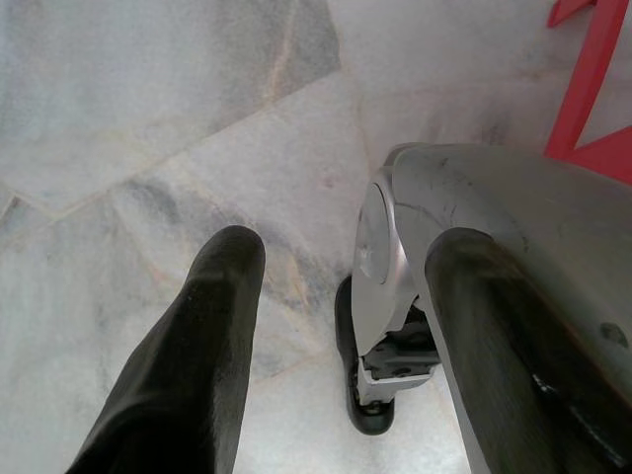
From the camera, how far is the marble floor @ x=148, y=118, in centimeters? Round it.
I'd say 55 cm.

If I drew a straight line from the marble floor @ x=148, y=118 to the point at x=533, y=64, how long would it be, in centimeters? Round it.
Best guess: 54 cm.

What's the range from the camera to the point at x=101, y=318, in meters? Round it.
It's 0.55 m away.

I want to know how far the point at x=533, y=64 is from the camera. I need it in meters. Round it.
0.55 m from the camera.

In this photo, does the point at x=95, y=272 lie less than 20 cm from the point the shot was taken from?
no

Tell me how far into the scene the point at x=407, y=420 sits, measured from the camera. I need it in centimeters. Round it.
Around 55 cm.

